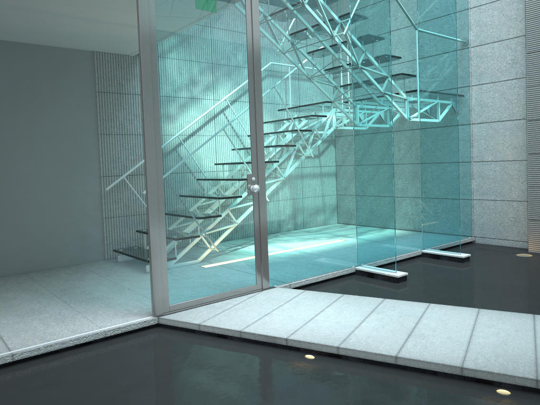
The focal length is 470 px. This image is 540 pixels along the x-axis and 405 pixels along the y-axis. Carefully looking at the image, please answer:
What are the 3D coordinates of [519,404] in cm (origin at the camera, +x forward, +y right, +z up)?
(174, 93, -81)

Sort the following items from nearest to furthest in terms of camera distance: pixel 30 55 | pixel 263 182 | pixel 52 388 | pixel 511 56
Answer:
1. pixel 52 388
2. pixel 263 182
3. pixel 30 55
4. pixel 511 56

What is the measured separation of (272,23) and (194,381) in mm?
2360

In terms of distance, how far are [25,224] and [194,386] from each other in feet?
9.32

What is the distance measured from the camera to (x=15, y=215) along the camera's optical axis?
13.3 feet

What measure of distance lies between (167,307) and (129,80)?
2.70 m

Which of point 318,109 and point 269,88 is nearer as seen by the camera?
point 269,88

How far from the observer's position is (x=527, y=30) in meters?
4.34

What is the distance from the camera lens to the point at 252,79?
3.16 meters

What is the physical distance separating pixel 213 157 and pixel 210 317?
38.5 inches

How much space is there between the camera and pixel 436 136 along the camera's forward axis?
168 inches

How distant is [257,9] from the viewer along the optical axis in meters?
3.17

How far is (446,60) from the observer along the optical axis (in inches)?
163

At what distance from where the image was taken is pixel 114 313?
111 inches

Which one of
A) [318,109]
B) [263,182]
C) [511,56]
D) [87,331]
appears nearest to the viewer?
[87,331]

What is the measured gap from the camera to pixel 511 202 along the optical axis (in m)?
4.72

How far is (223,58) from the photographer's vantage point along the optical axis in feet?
9.90

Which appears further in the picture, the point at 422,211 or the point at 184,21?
the point at 422,211

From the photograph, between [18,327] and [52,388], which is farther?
[18,327]

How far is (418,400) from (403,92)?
302cm

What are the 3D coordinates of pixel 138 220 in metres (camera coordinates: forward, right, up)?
(4.73, -1.33, -0.34)

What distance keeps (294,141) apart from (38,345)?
205cm

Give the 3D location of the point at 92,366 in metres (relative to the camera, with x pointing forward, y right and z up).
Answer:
(2.21, -0.84, -0.85)
